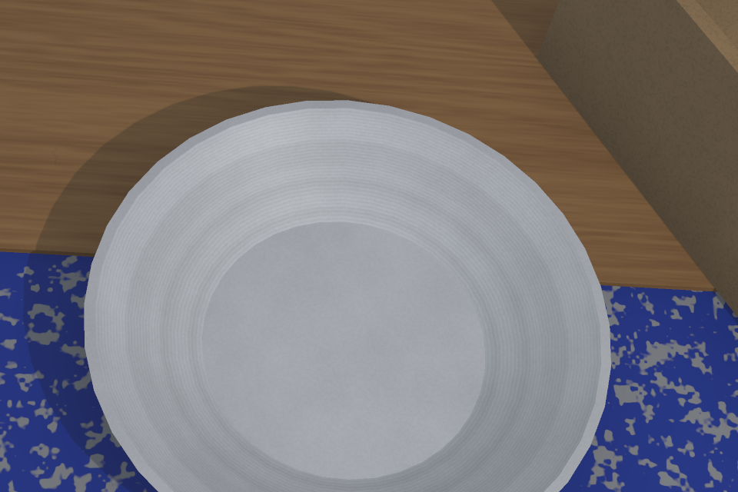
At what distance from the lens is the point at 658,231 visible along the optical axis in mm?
452

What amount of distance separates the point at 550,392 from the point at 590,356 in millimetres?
16

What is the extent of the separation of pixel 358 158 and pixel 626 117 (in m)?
0.09

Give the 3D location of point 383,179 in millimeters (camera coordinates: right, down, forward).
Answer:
(5, -21, 433)

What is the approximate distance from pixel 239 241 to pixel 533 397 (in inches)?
4.00

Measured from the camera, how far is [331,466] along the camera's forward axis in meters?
0.39

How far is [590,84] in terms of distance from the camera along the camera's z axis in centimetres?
45.9

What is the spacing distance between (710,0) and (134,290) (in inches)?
9.66

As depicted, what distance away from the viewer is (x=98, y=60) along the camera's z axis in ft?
1.49

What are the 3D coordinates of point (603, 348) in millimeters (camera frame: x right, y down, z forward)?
(69, 30, 400)

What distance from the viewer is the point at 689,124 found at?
0.42 meters

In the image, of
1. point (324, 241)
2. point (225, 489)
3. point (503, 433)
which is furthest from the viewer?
point (324, 241)

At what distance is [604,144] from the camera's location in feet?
1.53

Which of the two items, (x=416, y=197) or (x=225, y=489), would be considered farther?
(x=416, y=197)

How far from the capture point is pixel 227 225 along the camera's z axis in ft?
1.38

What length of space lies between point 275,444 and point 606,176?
0.495ft

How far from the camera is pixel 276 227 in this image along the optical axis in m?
0.43

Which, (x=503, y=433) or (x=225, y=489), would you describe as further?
(x=503, y=433)

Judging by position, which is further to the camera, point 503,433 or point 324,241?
point 324,241

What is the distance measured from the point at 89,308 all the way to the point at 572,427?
0.14 meters

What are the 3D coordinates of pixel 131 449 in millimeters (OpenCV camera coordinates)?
(-63, 54, 364)

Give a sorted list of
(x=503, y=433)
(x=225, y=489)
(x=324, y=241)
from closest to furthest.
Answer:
(x=225, y=489) → (x=503, y=433) → (x=324, y=241)

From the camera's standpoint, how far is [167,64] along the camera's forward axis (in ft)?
1.50
